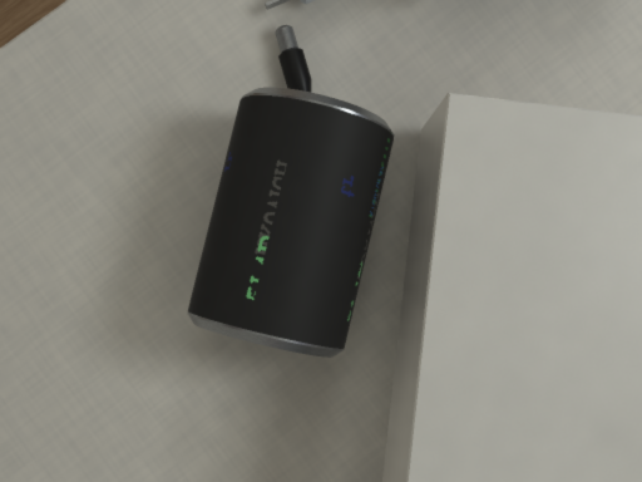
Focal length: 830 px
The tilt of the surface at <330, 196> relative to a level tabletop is 23 deg.
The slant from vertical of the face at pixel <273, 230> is 82 deg.
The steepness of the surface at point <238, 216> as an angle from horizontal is 37 deg.
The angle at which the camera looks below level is 87 deg.
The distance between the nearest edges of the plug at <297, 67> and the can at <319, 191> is 10 mm.
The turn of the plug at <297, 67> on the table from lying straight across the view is 74 deg.
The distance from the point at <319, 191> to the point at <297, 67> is 92 mm.
